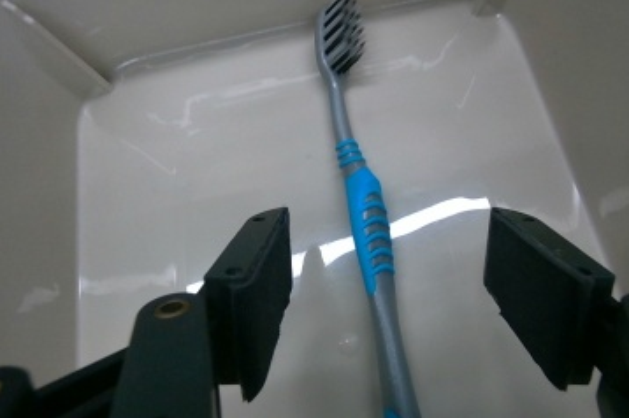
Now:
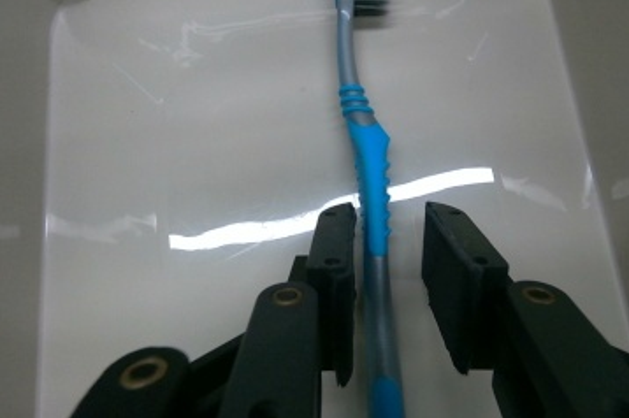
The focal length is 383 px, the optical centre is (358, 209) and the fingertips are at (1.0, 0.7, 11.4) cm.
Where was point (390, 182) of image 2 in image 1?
[387, 219]
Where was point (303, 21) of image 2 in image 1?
[297, 86]
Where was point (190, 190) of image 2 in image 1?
[204, 243]
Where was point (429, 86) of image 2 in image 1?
[419, 131]
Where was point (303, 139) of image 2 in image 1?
[303, 191]
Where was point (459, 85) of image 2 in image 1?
[447, 127]
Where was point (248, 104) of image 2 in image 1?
[252, 166]
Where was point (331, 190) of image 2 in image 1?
[331, 233]
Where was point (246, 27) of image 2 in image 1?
[244, 97]
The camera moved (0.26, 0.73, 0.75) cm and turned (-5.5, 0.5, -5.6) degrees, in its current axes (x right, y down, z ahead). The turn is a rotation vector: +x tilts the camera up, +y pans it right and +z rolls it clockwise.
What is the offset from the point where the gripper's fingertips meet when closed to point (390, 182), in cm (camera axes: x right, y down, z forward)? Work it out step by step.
Same point in image 1: (387, 219)
Lens distortion: small
With the camera's turn undone = (387, 219) rotated by (5.5, -0.5, 5.6) degrees = (384, 185)
Parallax in x = 384 − 390 = -6 px, too small to triangulate
Estimated depth ≈ 11.9 cm
Right of the camera = (x − centre x) × depth / focal length = (390 − 358) × 11.9 / 383 = 1.0 cm
Down from the camera = (y − centre y) × depth / focal length = (182 − 209) × 11.9 / 383 = -0.8 cm
From the fingertips = (right, down, depth) − fingertips = (1.0, -0.8, 11.9) − (1.0, 0.7, 11.4) = (0.0, -1.5, 0.5) cm
Between the fingers? maybe
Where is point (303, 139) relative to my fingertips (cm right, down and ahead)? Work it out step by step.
Same point in image 1: (303, 191)
Lens distortion: small
With the camera's turn undone = (303, 191) rotated by (5.5, -0.5, 5.6) degrees = (303, 148)
Parallax in y = 148 − 139 = 9 px, too small to triangulate
Estimated depth ≈ 12.2 cm
Right of the camera = (x − centre x) × depth / focal length = (303 − 358) × 12.2 / 383 = -1.8 cm
Down from the camera = (y − centre y) × depth / focal length = (139 − 209) × 12.2 / 383 = -2.2 cm
From the fingertips = (right, down, depth) − fingertips = (-1.8, -2.2, 12.2) − (1.0, 0.7, 11.4) = (-2.8, -2.9, 0.8) cm
Between the fingers? no
